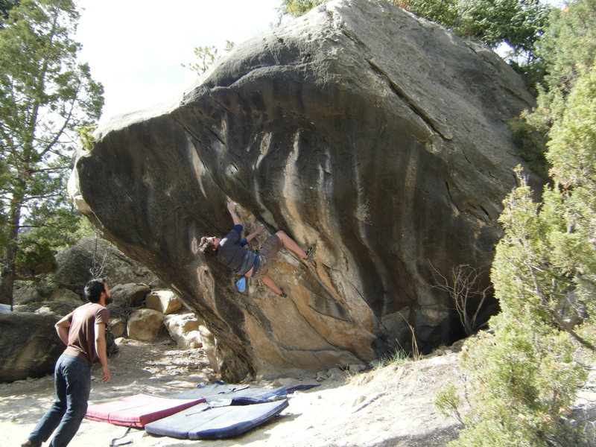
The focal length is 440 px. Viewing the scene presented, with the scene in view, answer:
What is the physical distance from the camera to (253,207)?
22.2 ft

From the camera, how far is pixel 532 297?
3.25 meters

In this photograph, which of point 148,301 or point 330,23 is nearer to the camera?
point 330,23

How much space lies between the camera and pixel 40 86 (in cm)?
1205

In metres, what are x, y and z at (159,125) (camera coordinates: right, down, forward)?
(-2.11, -1.49, 6.67)

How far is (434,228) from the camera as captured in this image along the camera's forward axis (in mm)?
6262

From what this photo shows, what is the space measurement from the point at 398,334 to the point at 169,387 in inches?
193

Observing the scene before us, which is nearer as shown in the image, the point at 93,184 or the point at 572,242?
the point at 572,242

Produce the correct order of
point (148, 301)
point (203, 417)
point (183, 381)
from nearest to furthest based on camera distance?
point (203, 417), point (183, 381), point (148, 301)

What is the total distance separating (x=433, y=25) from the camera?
8438mm

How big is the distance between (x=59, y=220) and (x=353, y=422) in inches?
427

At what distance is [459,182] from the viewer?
19.8 ft

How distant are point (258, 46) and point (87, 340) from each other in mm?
4204

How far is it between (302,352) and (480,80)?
19.0 ft

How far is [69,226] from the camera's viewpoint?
1221cm

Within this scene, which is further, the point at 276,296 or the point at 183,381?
the point at 183,381

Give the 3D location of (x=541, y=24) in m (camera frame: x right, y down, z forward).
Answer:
(5.06, -4.14, 9.12)

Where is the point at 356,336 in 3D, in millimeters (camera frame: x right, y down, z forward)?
(970, 1872, 7285)

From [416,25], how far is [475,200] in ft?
12.7

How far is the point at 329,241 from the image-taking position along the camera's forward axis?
6.61 meters

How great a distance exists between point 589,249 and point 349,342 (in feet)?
16.2

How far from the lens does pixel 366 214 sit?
6262 millimetres

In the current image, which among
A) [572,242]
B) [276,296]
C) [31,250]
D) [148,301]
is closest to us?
[572,242]
